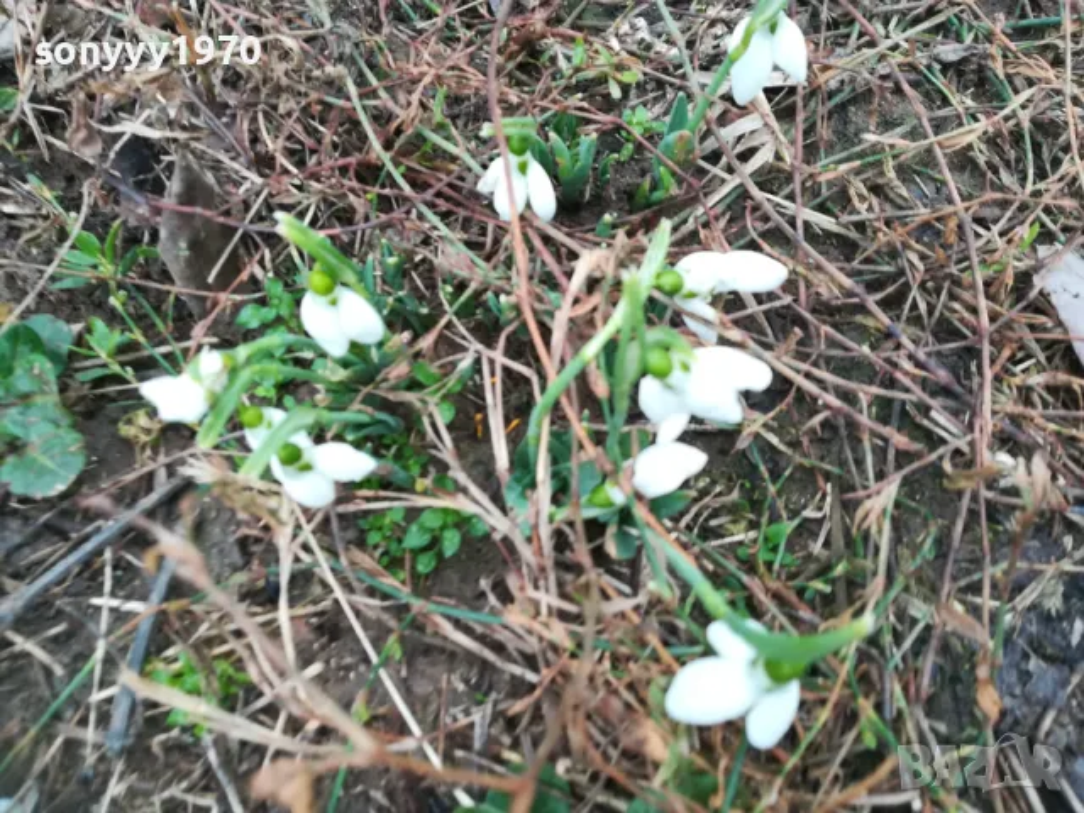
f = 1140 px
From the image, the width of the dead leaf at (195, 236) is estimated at 2.6 centimeters.
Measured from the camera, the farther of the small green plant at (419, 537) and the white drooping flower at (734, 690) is the small green plant.
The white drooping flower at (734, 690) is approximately 3.1 centimeters in width.
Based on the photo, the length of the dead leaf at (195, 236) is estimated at 5.4 centimeters.
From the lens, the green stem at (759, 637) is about 26.4 centimeters away.
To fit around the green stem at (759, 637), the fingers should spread 0.4 centimeters.
